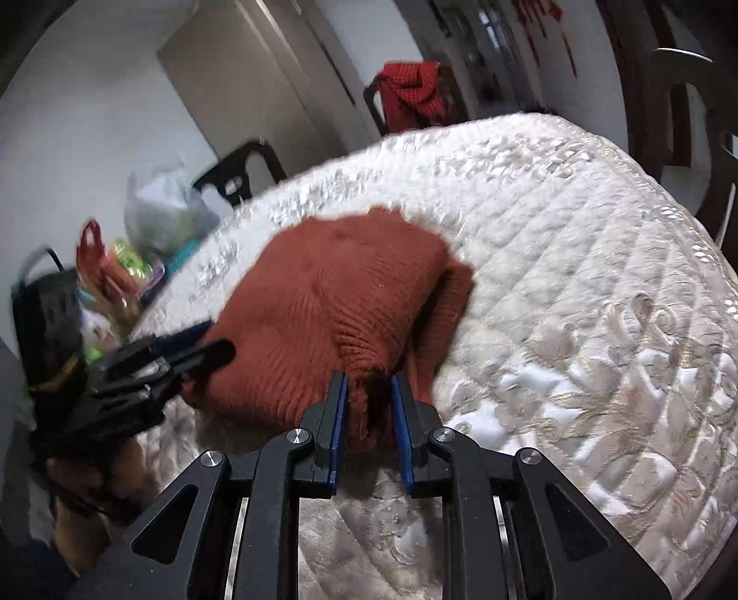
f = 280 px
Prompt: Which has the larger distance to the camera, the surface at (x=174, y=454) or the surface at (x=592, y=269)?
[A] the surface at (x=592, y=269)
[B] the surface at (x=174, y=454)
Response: [B] the surface at (x=174, y=454)

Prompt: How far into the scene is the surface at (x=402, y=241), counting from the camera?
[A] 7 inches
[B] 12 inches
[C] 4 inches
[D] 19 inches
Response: [A] 7 inches

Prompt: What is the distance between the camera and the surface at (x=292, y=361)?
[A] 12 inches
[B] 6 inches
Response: [B] 6 inches

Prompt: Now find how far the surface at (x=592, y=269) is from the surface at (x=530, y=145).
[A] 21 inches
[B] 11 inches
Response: [B] 11 inches

